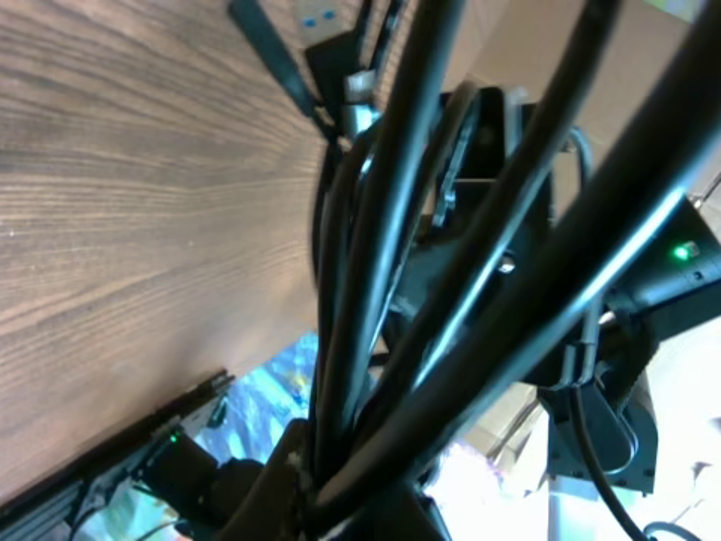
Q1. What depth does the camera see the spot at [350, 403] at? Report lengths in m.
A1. 0.084 metres.

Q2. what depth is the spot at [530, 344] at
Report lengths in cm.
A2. 6.0 centimetres.

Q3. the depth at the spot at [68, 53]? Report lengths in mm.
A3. 202 millimetres.

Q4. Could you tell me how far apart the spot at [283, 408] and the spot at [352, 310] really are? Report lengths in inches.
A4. 42.1 inches.

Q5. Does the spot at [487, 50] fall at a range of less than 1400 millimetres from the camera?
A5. Yes.

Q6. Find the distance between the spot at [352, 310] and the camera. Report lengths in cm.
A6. 8.2 centimetres.

